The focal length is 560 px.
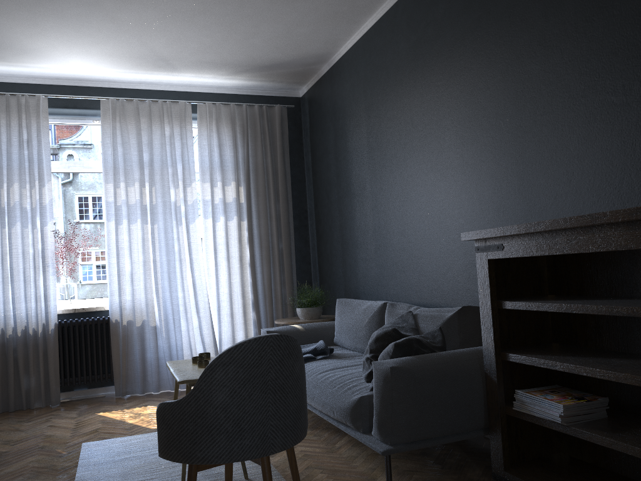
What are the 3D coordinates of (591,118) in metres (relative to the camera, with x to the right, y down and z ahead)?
(1.20, -0.58, 2.46)

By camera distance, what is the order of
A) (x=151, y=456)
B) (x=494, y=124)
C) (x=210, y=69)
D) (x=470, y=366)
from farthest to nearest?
(x=210, y=69)
(x=151, y=456)
(x=494, y=124)
(x=470, y=366)

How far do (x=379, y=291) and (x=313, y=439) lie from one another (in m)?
1.47

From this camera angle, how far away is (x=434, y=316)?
3158mm

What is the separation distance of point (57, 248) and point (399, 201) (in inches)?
133

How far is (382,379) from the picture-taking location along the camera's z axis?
2.52m

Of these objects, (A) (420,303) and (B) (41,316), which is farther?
(B) (41,316)

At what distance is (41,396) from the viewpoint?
4.83 m

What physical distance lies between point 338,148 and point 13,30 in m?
2.76

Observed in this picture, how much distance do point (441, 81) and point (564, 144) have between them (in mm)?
1154

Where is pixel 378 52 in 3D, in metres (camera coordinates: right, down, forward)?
(0.45, -1.54, 4.33)

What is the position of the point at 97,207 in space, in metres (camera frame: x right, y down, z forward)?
(-2.21, -0.41, 5.49)

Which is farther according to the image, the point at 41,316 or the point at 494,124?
the point at 41,316

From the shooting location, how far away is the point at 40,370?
15.9 feet

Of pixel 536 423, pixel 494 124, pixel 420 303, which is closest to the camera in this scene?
pixel 536 423

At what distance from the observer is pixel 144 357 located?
5.18 meters

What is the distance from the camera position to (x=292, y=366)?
2.16 meters

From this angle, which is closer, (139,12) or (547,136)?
(547,136)

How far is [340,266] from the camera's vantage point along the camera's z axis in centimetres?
527

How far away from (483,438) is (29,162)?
4.33 metres

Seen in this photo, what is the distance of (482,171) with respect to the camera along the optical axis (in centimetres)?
319

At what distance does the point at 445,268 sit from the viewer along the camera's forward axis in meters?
3.60

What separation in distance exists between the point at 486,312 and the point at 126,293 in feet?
12.0
